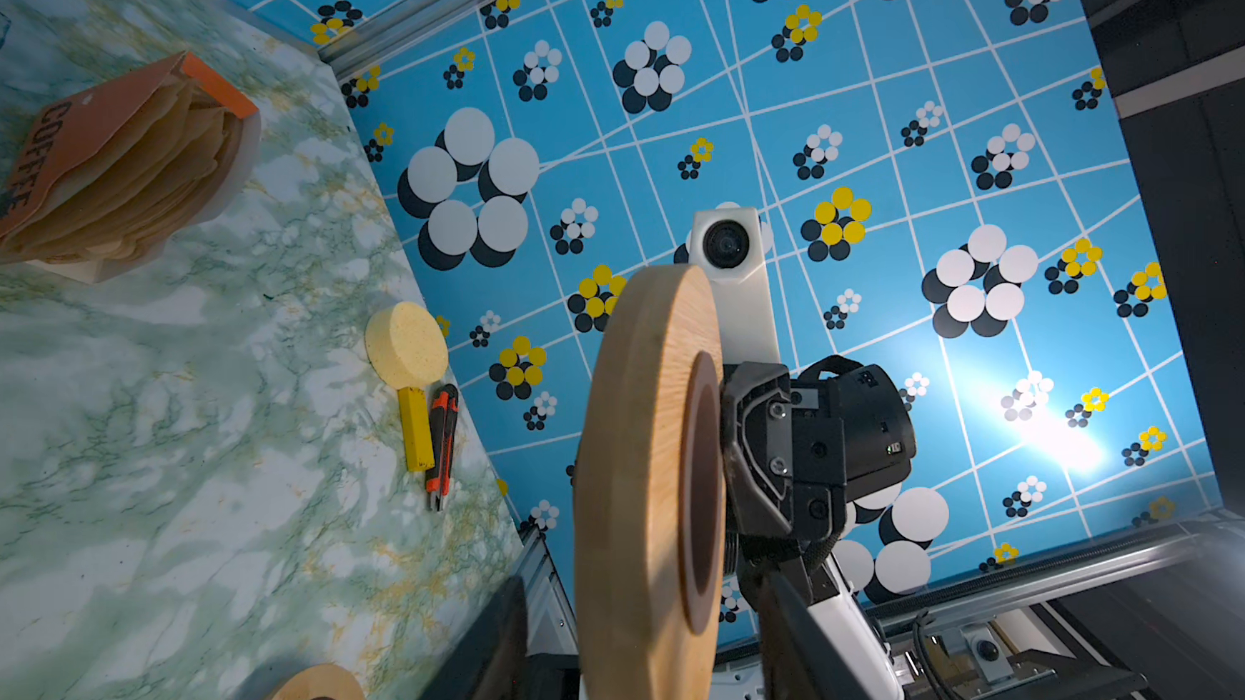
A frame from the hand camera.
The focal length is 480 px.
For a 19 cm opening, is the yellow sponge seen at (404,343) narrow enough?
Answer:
Yes
